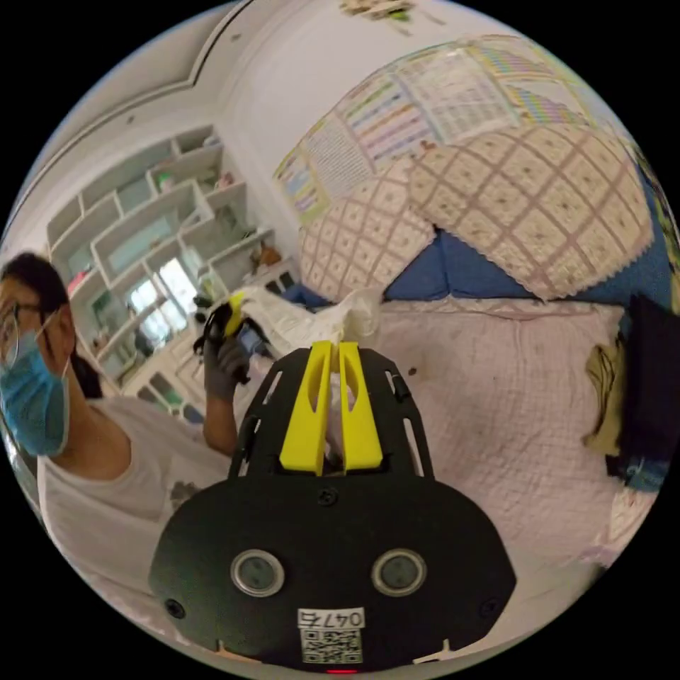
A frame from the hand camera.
Query: Depth-wise, the spot at pixel (278, 234) or the spot at pixel (486, 418): which comes first?
Result: The spot at pixel (486, 418)
Query: From the camera, how far is the spot at pixel (391, 406)?
Result: Around 7.7cm
Query: dist the spot at pixel (391, 406) to the spot at pixel (345, 280)?
Result: Around 115.0cm
Query: Give me the depth of the spot at pixel (389, 227).
Result: Around 84.2cm
Query: Can you see whether the spot at pixel (205, 197) or the spot at pixel (402, 224) is farther from the camera?
Result: The spot at pixel (205, 197)
Query: Less than 200cm from the camera: is that where the spot at pixel (345, 280) is? Reply YES or NO.
Result: YES
Query: need distance the spot at pixel (402, 224) to the spot at pixel (389, 227)
Result: Around 7.1cm
